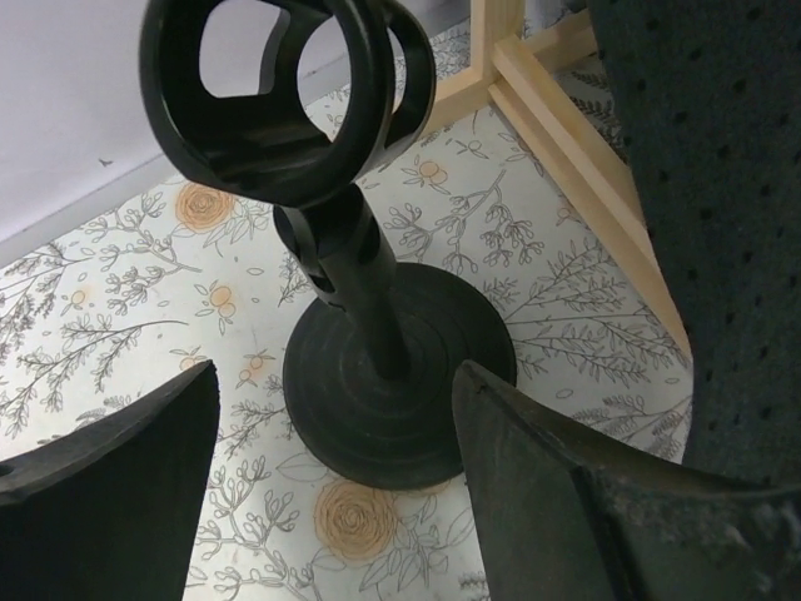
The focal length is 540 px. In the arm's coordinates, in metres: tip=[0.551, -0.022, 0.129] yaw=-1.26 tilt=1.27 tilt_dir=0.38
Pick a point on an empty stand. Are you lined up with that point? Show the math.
Empty stand: pixel (353, 251)
Going straight down, the gripper lands at: (387, 434)
Gap right in the picture ≈ 0.012 m (measured in the arm's xy plane; from this camera angle, the point appears left of the landing spot)
Gap up in the picture ≈ 0.018 m
Picture right, in the arm's axes = (cos(yaw), sin(yaw)) = (cos(-1.26), sin(-1.26)) = (0.306, -0.952)
Picture up, in the arm's axes = (-sin(yaw), cos(yaw)) = (0.952, 0.306)
Move = gap right * picture right + gap up * picture up = 0.012 * (0.306, -0.952) + 0.018 * (0.952, 0.306) = (0.021, -0.006) m
New position = tip + move = (0.551, -0.022) + (0.021, -0.006) = (0.572, -0.028) m
Distance to move = sqrt(0.021^2 + (-0.006)^2) = 0.022 m
Lined up (within 0.02 m)? 0.022 >= 0.02, so no
